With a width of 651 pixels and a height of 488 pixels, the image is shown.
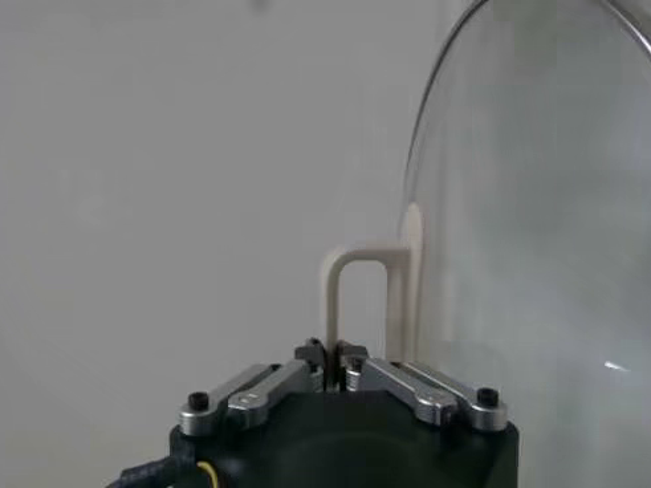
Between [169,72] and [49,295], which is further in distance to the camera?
[49,295]

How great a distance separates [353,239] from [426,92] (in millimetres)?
201

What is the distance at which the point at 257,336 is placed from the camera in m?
0.593

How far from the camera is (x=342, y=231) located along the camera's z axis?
57.1 cm

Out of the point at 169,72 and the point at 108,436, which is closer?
the point at 169,72

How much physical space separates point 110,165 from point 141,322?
8.55 inches

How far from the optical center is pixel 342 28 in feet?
1.755

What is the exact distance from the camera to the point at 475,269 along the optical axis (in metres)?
0.451

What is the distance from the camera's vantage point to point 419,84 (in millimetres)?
543

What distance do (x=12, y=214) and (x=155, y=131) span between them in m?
0.231

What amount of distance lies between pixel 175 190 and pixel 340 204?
8.53 inches

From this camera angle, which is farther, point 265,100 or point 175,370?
point 175,370

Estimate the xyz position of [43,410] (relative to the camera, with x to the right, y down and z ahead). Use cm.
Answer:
(-41.4, 24.3, 61.2)

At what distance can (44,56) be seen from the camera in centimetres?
54.0

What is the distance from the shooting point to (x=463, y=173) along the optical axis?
48.8 centimetres

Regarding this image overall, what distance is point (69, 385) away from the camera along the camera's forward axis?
1.989ft

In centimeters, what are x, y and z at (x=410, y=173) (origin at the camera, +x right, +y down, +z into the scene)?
(10.7, -8.9, 55.7)

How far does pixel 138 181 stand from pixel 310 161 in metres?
0.229

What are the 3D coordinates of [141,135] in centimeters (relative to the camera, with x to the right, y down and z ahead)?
(-24.0, -14.0, 55.5)

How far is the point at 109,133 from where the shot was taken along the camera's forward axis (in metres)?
0.555

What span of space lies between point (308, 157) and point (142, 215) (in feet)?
0.767
